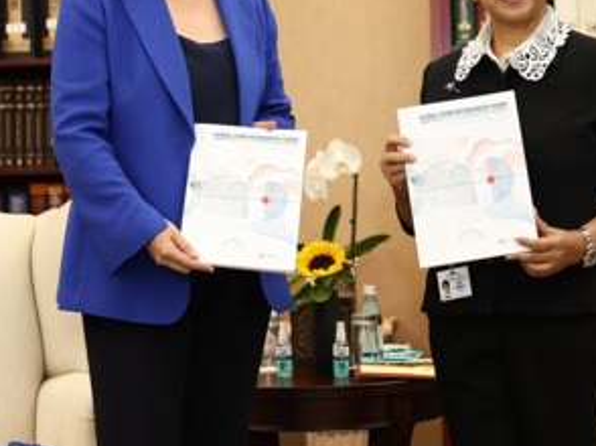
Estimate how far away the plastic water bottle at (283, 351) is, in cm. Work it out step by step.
Edges: (284, 319), (283, 377)
True size ≈ 15.1 cm
Apparent size = √((284 - 283)² + (377 - 319)²) = 58 px
Focal length ≈ 1590 px
Distance = focal length × true size / apparent size = 1590 × 15.1 / 58 = 413.9 cm
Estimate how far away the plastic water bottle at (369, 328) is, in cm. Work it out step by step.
Edges: (363, 285), (372, 361)
True size ≈ 21.0 cm
Apparent size = √((372 - 363)² + (361 - 285)²) = 77 px
Distance = focal length × true size / apparent size = 1590 × 21.0 / 77 = 433.6 cm
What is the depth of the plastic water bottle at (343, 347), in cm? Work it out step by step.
Edges: (342, 320), (342, 380)
True size ≈ 15.4 cm
Apparent size = 380 - 320 = 60 px
Distance = focal length × true size / apparent size = 1590 × 15.4 / 60 = 408.1 cm
